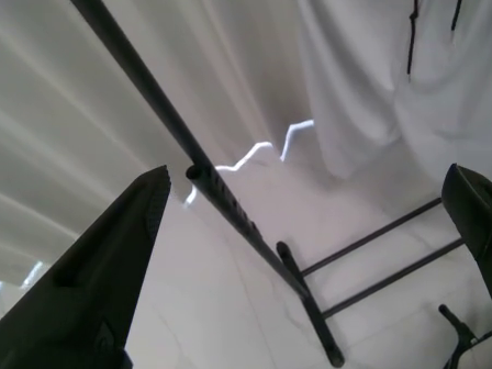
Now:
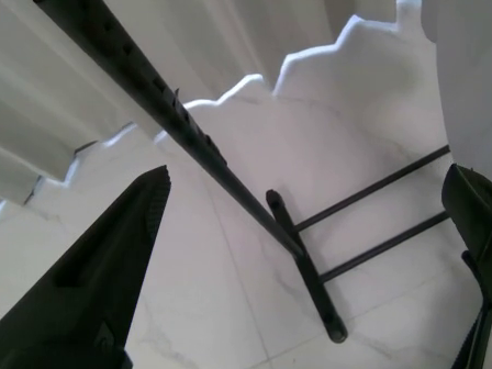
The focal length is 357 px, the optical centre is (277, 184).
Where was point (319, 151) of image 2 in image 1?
[319, 208]
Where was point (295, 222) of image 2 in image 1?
[301, 268]
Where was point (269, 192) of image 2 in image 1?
[279, 243]
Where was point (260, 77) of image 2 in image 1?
[269, 144]
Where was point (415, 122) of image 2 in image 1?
[396, 186]
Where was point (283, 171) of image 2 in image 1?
[290, 225]
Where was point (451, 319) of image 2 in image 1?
[426, 347]
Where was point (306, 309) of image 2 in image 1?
[312, 340]
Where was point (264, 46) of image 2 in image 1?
[273, 121]
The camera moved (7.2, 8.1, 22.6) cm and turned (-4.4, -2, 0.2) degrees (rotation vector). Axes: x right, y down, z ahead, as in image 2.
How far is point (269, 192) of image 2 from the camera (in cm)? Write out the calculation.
In image 1: (279, 243)
Lens distortion: small
Without the rotation = (279, 243) rotated by (4.4, 2, -0.2) degrees = (292, 215)
Parallax in x = 292 - 269 = 23 px
Pixels from centre = 292 - 277 = 15 px
Depth = (focal length * move right - pixels from centre * move ahead) / parallax = (357 * 7.2 - 15 * 22.6) / 23 = (2570.4 - 339) / 23 = 2231.4 / 23 = 97.0 cm
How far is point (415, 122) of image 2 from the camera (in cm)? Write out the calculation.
In image 1: (396, 186)
Lens distortion: small
Without the rotation = (396, 186) rotated by (4.4, 2, -0.2) degrees = (410, 158)
Parallax in y = 158 - 122 = 36 px
Pixels from centre = 158 - 184 = -26 px
Depth = (focal length * move down - pixels from centre * move ahead) / parallax = (357 * 8.1 - (-26) * 22.6) / 36 = (2891.7 - (-587.6)) / 36 = 3479.3 / 36 = 96.6 cm
